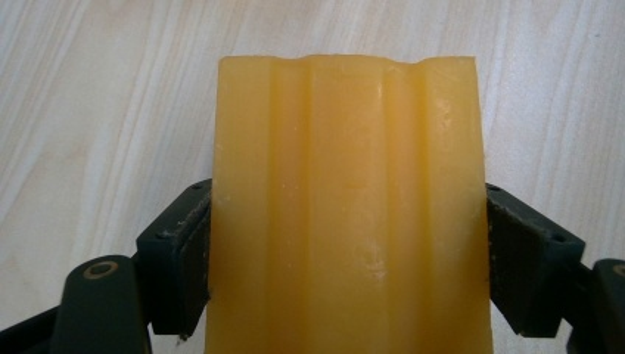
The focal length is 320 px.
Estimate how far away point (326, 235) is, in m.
0.074
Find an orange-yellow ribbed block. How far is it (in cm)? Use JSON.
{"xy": [351, 214], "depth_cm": 7.4}
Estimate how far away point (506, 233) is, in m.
0.074
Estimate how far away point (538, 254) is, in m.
0.065
